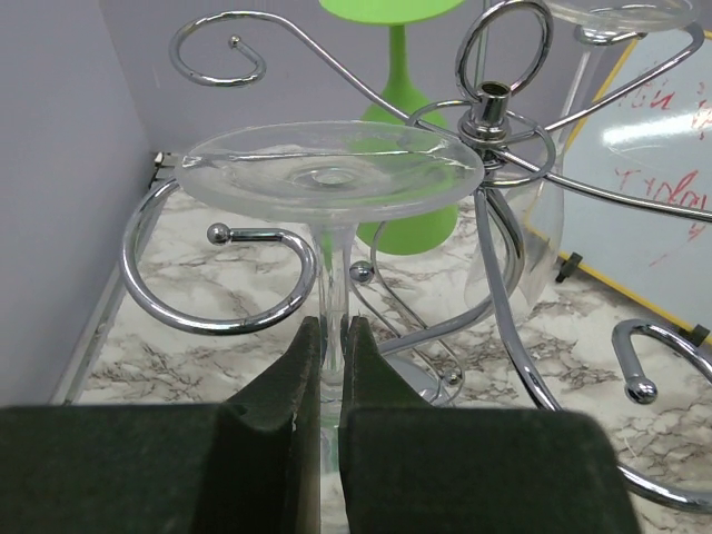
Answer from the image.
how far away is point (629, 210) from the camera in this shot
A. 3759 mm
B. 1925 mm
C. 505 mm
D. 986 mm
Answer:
C
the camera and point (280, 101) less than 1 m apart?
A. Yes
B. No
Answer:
A
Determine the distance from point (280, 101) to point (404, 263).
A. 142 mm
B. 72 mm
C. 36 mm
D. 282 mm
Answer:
D
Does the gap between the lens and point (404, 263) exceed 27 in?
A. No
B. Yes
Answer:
A
